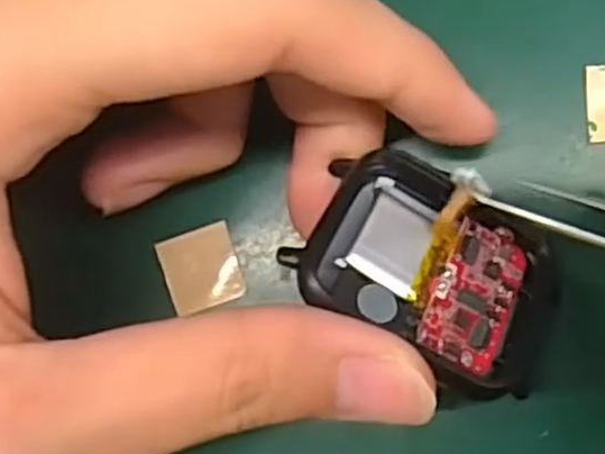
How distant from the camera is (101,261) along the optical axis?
0.165 meters

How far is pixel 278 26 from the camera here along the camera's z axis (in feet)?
0.387

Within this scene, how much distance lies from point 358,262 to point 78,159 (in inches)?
2.18

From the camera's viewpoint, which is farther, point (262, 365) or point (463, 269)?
point (463, 269)

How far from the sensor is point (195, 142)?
0.159 meters

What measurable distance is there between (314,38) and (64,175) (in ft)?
0.198

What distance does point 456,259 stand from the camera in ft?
0.480

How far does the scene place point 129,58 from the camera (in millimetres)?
113

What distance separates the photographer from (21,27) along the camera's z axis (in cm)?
10.5

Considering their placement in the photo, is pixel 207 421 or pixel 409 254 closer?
pixel 207 421

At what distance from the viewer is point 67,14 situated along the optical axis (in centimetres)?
10.7

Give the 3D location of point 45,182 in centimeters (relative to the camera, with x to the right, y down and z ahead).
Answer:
(-4.5, -0.8, 15.5)

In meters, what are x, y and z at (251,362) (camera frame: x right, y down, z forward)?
(-0.007, 0.021, 0.125)

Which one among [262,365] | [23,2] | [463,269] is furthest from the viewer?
[463,269]

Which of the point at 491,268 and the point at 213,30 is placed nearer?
the point at 213,30

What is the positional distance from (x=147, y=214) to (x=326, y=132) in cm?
4.1

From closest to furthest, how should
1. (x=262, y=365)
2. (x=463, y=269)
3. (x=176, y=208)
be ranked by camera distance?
1. (x=262, y=365)
2. (x=463, y=269)
3. (x=176, y=208)

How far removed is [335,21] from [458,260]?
50 millimetres

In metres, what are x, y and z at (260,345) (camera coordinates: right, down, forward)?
(-0.006, 0.018, 0.126)

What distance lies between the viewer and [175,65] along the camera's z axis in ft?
0.381

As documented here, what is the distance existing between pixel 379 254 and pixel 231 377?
0.036 m

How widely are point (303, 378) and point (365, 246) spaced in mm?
28

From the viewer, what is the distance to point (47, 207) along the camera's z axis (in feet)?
0.515
